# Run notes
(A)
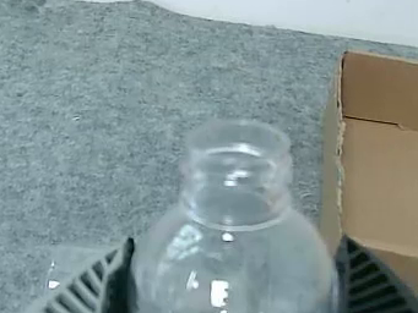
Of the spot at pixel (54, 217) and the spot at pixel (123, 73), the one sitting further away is the spot at pixel (123, 73).
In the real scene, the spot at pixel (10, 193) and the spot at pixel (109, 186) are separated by 5.9 cm, point to point.
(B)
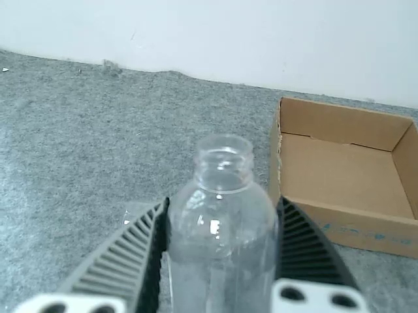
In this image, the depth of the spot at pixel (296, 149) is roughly 40.1 cm.
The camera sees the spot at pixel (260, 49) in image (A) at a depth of 47.2 cm.
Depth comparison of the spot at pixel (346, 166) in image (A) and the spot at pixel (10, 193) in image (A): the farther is the spot at pixel (346, 166) in image (A).
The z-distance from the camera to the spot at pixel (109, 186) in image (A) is 34.5 cm.
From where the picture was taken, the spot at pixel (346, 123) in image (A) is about 42.2 cm away.
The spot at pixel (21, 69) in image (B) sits 47.2 cm from the camera.
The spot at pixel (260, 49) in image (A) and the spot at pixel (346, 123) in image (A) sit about 10.3 cm from each other.
